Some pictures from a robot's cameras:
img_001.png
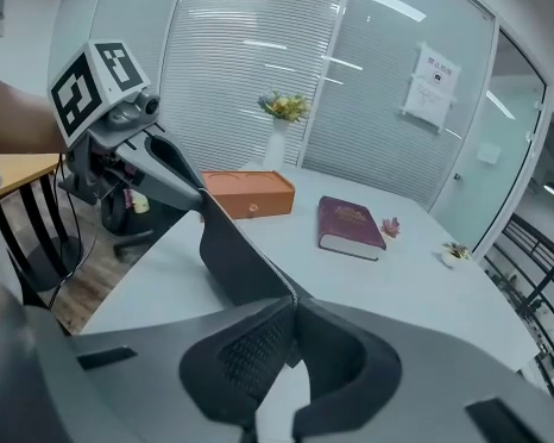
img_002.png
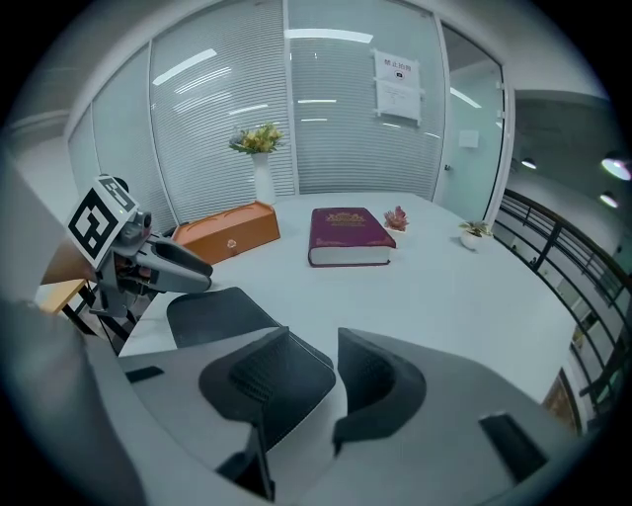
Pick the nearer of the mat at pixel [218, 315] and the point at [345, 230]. Looks like the mat at pixel [218, 315].
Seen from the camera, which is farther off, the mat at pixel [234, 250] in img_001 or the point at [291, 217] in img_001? The point at [291, 217] in img_001, I'd say.
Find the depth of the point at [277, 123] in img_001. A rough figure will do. About 70 centimetres.
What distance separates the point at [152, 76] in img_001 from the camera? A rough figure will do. Looks like 93 centimetres.
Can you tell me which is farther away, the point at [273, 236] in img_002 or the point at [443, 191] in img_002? I think the point at [443, 191] in img_002.
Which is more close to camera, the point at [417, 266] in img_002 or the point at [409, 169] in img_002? That's the point at [417, 266] in img_002.
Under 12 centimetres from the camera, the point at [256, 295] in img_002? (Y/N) N
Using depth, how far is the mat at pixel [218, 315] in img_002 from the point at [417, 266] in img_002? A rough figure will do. About 36 centimetres.
